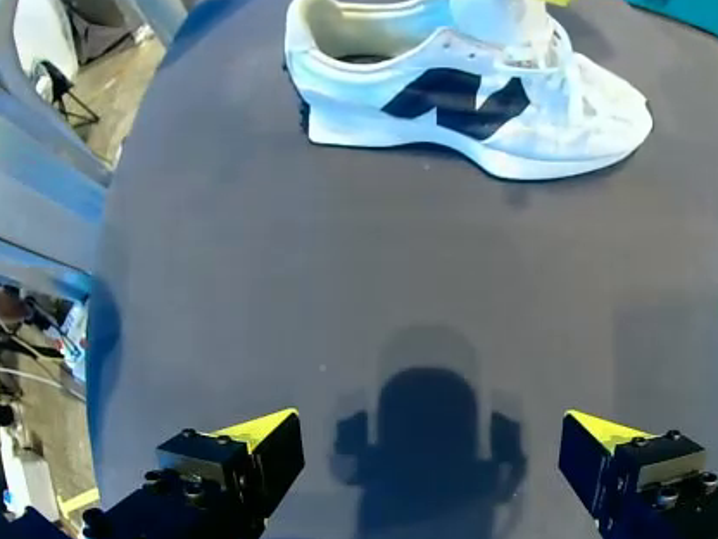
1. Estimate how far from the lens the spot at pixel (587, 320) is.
Roughly 22.2 centimetres.
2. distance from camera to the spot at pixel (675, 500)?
Looks like 4.1 centimetres.
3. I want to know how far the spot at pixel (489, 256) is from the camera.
That's 24.9 centimetres.
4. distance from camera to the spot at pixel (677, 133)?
23.8 centimetres.
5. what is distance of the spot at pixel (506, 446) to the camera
About 21.4 centimetres from the camera.
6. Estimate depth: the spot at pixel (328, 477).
That's 23.3 centimetres.
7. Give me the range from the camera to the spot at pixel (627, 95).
The spot at pixel (627, 95) sits about 20.0 centimetres away.
